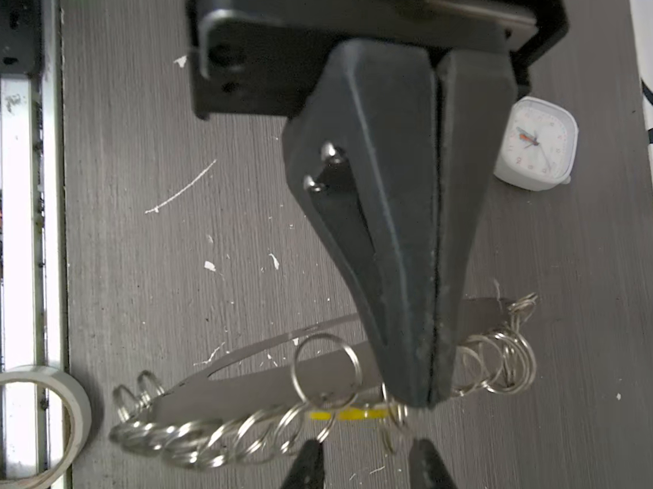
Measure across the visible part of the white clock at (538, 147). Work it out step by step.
Physical span ≈ 10.0 cm
Edge pixels: (527, 190), (551, 103)
Span in pixels = √((551 − 527)² + (190 − 103)²) = 90 px
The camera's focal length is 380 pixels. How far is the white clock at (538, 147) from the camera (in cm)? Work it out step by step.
Depth = focal length × physical span / span in pixels = 380 × 10.0 / 90 = 42.2 cm
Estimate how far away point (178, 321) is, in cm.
35.8
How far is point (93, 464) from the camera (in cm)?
32.8
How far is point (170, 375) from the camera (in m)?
0.351
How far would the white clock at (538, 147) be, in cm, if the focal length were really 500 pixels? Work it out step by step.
Depth = focal length × physical span / span in pixels = 500 × 10.0 / 90 = 55.6 cm
